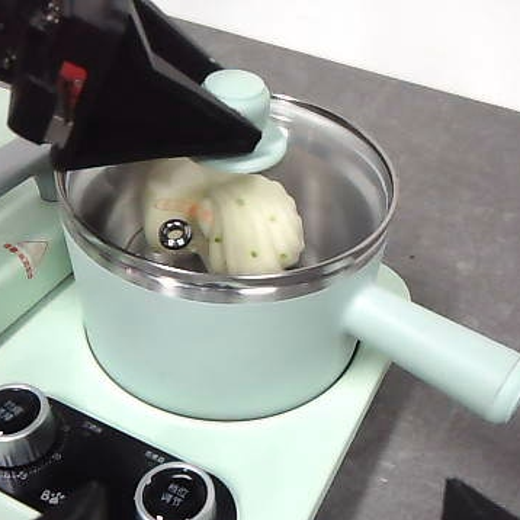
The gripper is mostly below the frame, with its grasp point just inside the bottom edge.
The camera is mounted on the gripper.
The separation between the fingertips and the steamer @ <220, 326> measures 15.6cm.
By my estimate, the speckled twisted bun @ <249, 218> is 30.9cm from the camera.
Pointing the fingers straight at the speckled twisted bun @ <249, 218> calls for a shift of 1.2cm left and 1.7cm up.
